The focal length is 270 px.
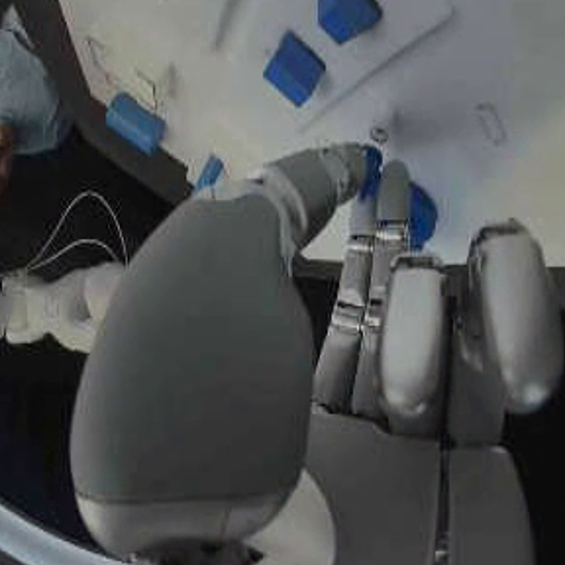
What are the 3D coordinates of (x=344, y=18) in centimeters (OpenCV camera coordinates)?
(1.8, -6.4, 6.4)

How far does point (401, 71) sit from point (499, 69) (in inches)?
1.61

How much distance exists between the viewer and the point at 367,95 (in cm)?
11.1

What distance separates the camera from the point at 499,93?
0.072 meters

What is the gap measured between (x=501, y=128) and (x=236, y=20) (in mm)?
132

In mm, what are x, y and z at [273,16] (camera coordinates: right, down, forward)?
(-5, -89, 90)

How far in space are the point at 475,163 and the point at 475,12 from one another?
68mm

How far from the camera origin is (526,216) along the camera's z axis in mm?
111

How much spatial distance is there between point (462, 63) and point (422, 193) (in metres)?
0.078

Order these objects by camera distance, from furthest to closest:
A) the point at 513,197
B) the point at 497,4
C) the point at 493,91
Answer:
the point at 513,197 > the point at 493,91 > the point at 497,4

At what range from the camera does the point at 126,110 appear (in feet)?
0.732

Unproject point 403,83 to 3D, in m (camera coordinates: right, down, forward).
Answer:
(0.052, -0.069, 0.095)

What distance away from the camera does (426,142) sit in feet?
0.380

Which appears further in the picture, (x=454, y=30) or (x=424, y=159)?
(x=424, y=159)

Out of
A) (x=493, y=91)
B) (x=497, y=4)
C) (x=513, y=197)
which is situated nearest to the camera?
(x=497, y=4)

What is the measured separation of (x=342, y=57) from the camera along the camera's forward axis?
0.092 meters

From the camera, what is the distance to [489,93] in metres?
0.075

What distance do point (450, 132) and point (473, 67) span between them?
34 mm

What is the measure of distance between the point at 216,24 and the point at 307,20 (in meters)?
0.050

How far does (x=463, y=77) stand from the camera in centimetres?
7.7

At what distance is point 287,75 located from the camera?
94mm

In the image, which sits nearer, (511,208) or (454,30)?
(454,30)
